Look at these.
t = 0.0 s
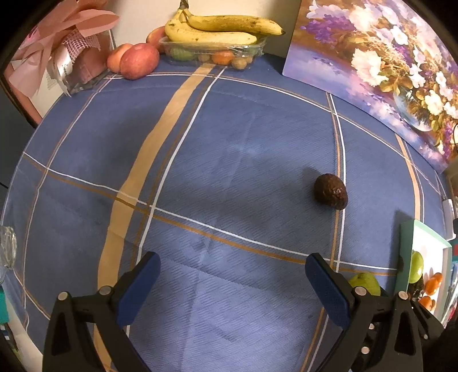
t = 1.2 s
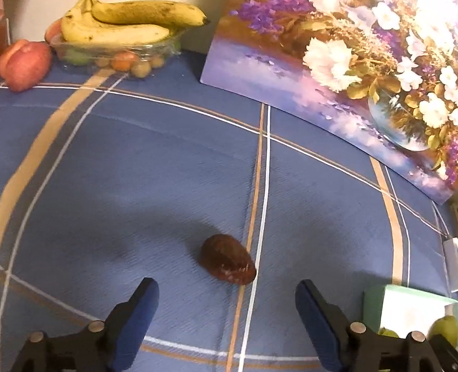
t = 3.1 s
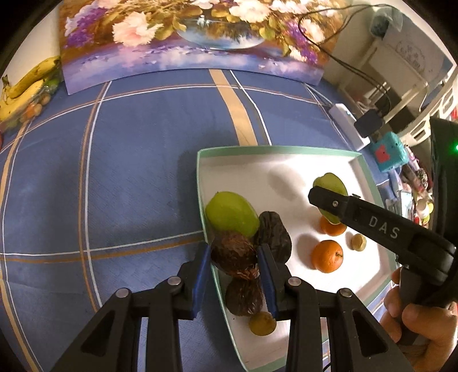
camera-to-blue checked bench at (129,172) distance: 16.4 centimeters
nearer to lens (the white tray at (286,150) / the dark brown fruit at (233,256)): the dark brown fruit
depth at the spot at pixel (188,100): 21.6 centimeters
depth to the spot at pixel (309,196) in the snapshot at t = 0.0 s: 17.3 centimeters
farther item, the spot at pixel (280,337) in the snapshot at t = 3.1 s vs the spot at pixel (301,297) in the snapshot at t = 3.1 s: the spot at pixel (280,337) in the snapshot at t = 3.1 s
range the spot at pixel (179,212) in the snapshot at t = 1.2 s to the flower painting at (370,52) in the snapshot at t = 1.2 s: 30.2 centimeters
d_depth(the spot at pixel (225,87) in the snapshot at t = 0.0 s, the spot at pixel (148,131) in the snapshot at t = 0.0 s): 3.3 centimeters
